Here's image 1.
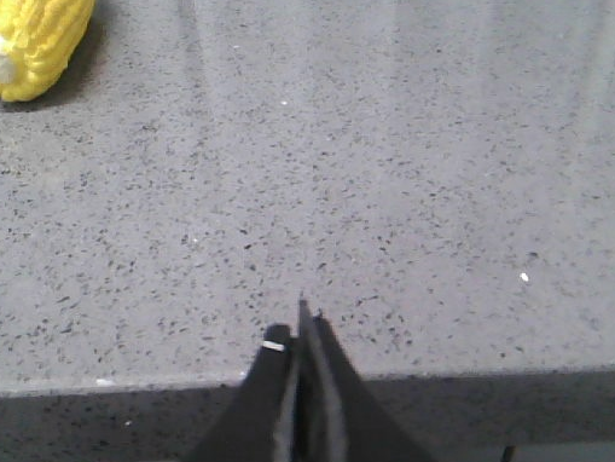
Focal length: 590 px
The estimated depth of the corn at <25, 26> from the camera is 27.5cm.
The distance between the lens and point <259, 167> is 25.0cm.
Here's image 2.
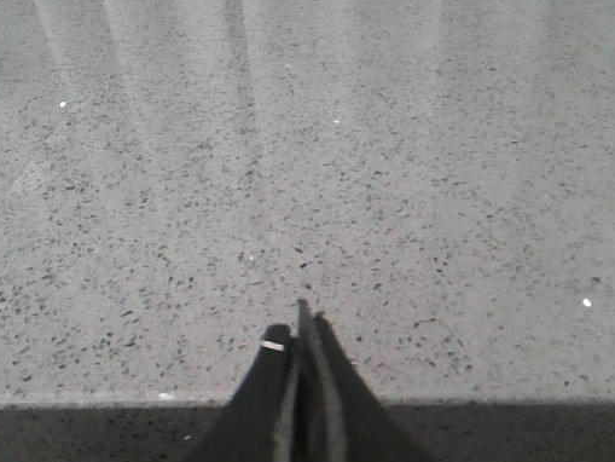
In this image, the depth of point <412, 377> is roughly 17.4cm.
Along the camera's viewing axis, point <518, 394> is 16.8cm out.
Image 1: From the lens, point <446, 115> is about 28.0cm away.
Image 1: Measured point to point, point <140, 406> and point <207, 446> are 10.4cm apart.
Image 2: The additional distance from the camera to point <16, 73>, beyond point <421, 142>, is 9.7cm.
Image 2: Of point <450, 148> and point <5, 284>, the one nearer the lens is point <5, 284>.
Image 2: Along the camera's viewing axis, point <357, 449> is 7.3cm out.
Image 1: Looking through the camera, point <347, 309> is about 18.7cm away.
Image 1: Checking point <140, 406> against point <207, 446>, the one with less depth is point <207, 446>.
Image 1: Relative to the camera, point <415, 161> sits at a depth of 25.0cm.
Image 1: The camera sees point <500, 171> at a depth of 24.3cm.
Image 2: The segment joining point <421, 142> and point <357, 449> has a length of 22.0cm.
